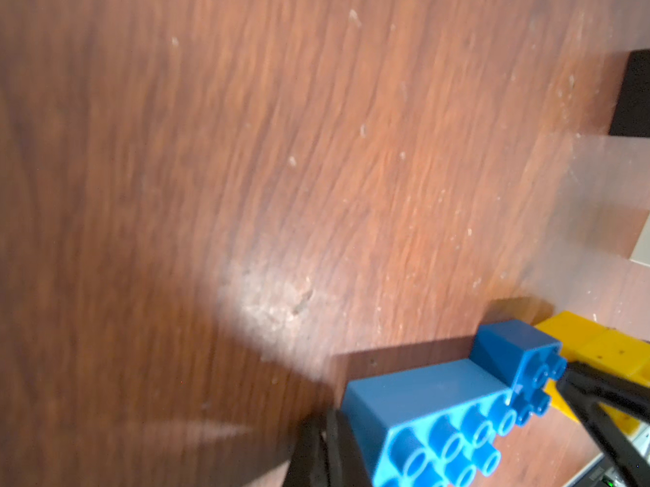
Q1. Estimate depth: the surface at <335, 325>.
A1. roughly 0.090 m

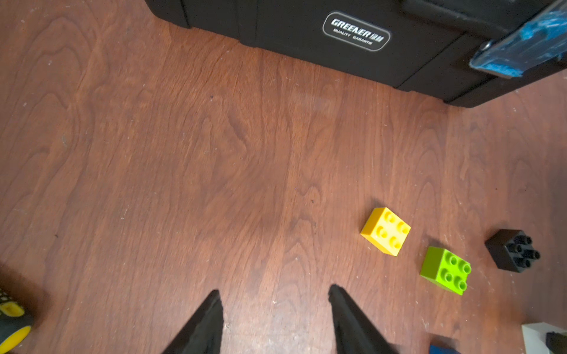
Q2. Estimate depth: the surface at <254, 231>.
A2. roughly 0.192 m

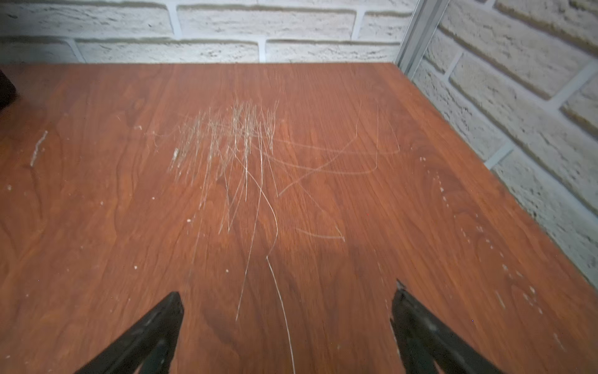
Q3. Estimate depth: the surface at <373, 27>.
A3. roughly 0.359 m

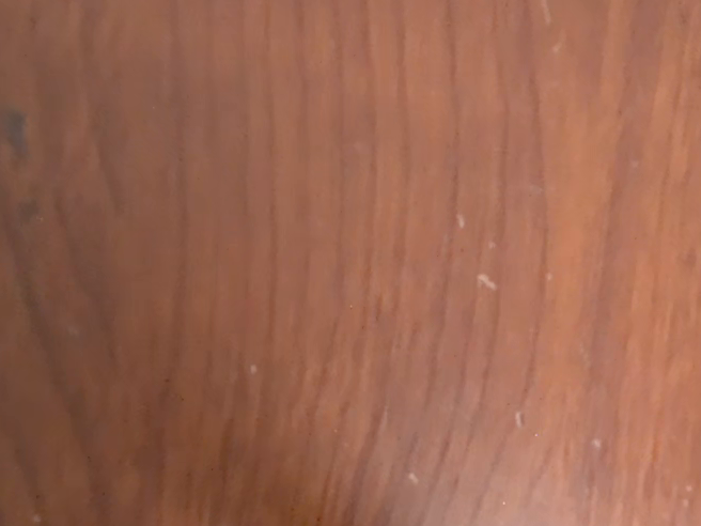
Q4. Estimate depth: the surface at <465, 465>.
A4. roughly 0.106 m

